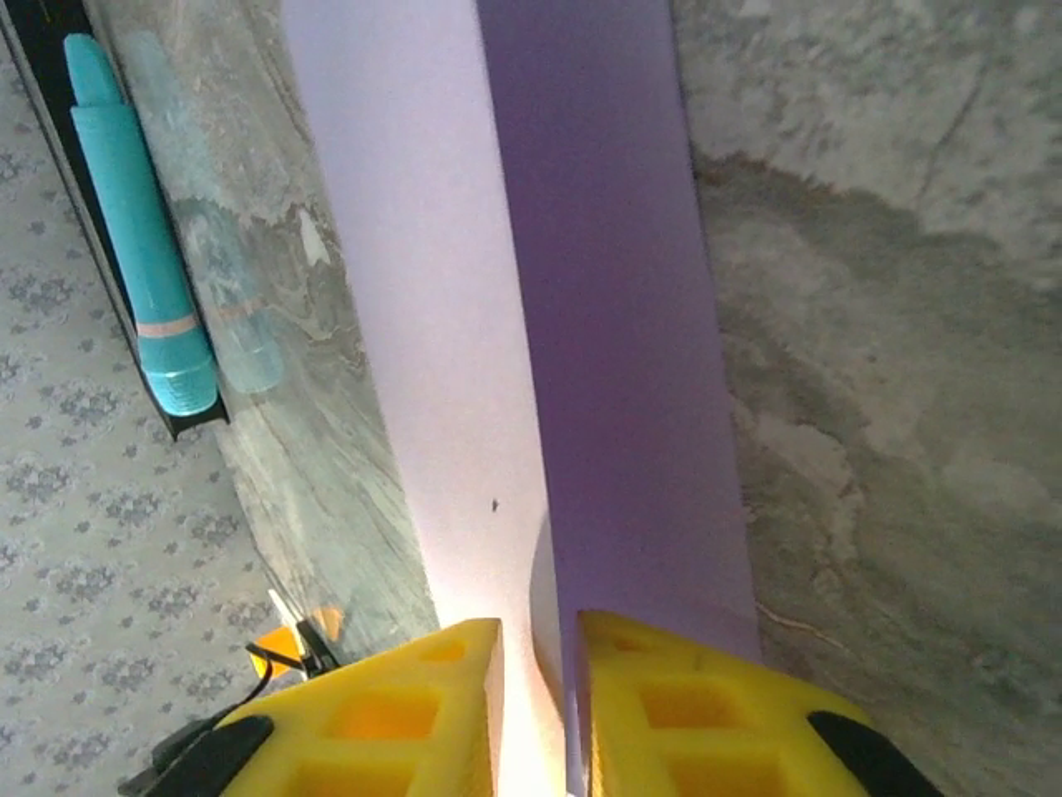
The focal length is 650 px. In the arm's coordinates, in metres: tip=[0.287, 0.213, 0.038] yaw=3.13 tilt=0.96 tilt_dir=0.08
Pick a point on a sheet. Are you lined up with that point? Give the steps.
Sheet: pixel (448, 334)
Spot straight below the gripper: (591, 614)
Gap right in the image ≈ -0.046 m
Gap up in the image ≈ 0.028 m
Image right, in the arm's axes = (cos(yaw), sin(yaw)) = (cos(3.13), sin(3.13)) = (-1.000, 0.012)
Image up, in the arm's axes = (-sin(yaw), cos(yaw)) = (-0.012, -1.000)
Move = gap right × image right + gap up × image up = -0.046 × (-1.000, 0.012) + 0.028 × (-0.012, -1.000) = (0.046, -0.029) m
New position = tip + move = (0.287, 0.213) + (0.046, -0.029) = (0.333, 0.184) m
Length of the move = √(0.046² + (-0.029)²) = 0.054 m
Lined up (within 0.02 m)? 0.054 ≥ 0.02, so no
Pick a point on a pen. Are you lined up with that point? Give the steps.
Pen: pixel (141, 249)
Spot straight below the gripper: (591, 614)
Gap right in the image ≈ -0.418 m
Gap up in the image ≈ -0.036 m (as if seen from straight overhead; perspective puts the point's pixel above the landing spot)
Image right, in the arm's axes = (cos(yaw), sin(yaw)) = (cos(3.13), sin(3.13)) = (-1.000, 0.012)
Image up, in the arm's axes = (-sin(yaw), cos(yaw)) = (-0.012, -1.000)
Move = gap right × image right + gap up × image up = -0.418 × (-1.000, 0.012) + (-0.036) × (-0.012, -1.000) = (0.418, 0.031) m
New position = tip + move = (0.287, 0.213) + (0.418, 0.031) = (0.705, 0.244) m
Length of the move = √(0.418² + 0.031²) = 0.419 m
Lined up (within 0.02 m)? 0.419 ≥ 0.02, so no
